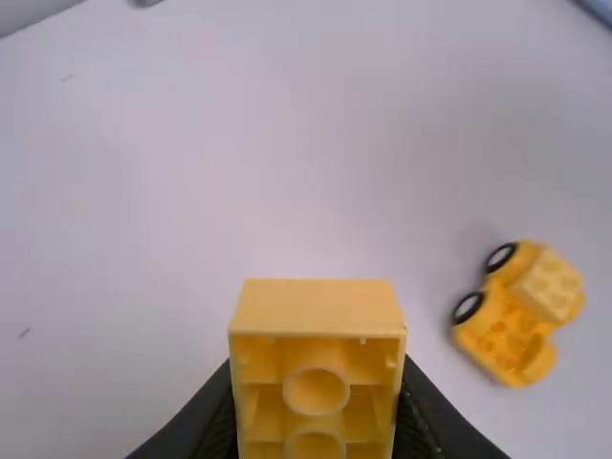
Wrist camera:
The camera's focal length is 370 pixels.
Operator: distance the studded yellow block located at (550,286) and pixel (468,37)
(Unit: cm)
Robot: 25.4
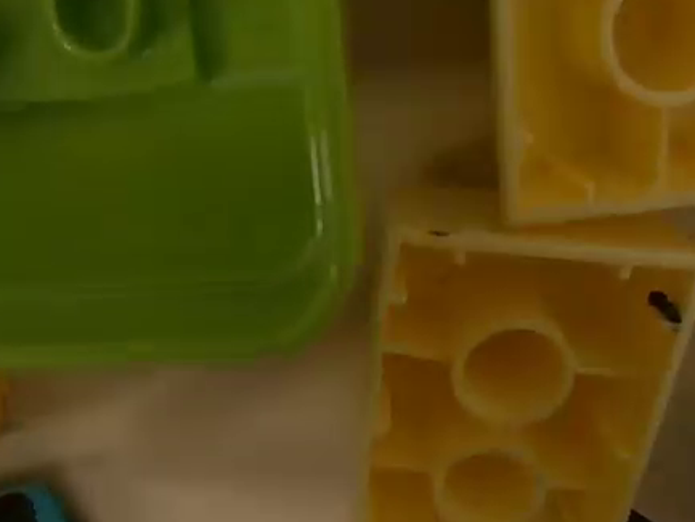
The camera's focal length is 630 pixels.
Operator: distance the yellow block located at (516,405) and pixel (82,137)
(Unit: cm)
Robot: 5.7
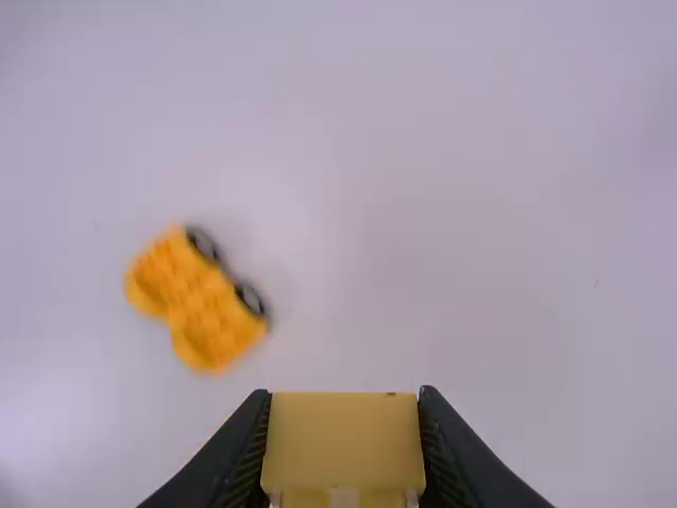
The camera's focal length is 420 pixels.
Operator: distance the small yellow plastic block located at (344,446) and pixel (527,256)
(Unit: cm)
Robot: 23.8
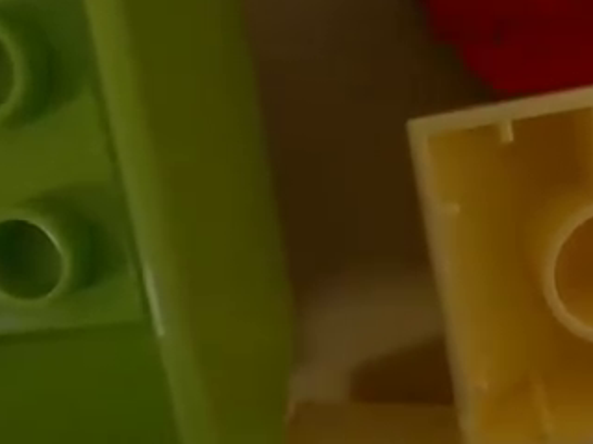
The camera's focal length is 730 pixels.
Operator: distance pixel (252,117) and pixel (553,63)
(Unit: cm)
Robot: 3.2
